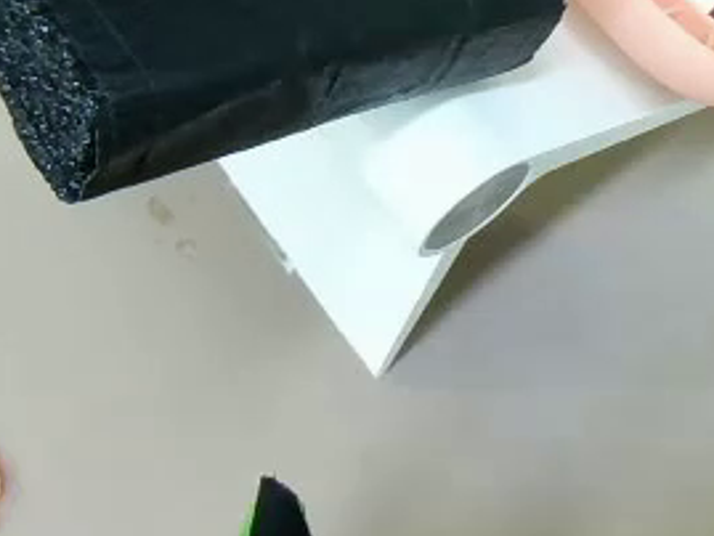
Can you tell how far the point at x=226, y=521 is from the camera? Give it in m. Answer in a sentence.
The distance from the camera to the point at x=226, y=521 is 0.263m.
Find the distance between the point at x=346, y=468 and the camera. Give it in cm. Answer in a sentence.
The point at x=346, y=468 appears at a camera distance of 25.3cm.
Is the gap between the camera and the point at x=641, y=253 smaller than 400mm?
Yes
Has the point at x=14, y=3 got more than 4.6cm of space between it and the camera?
Yes
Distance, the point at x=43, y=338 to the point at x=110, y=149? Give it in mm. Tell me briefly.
Straight-line distance, the point at x=43, y=338 to the point at x=110, y=149: 199mm.
